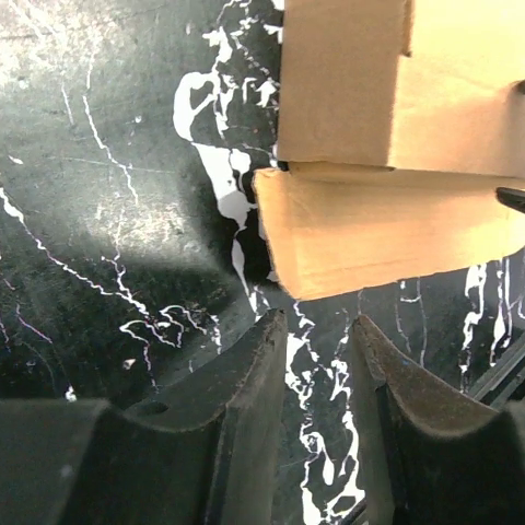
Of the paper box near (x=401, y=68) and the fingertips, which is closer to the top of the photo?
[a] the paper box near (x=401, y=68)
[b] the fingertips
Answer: a
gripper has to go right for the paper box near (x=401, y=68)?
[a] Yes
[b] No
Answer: a
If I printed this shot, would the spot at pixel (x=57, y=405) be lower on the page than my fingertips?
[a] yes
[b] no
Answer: a
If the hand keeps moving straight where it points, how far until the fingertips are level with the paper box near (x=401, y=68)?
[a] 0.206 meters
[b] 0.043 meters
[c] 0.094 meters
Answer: b
